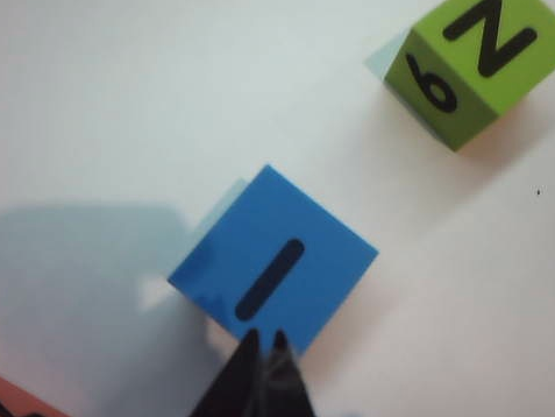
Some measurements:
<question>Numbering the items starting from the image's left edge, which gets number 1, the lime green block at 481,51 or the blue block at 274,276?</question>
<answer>the blue block</answer>
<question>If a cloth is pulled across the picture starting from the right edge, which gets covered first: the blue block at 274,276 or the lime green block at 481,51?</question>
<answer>the lime green block</answer>
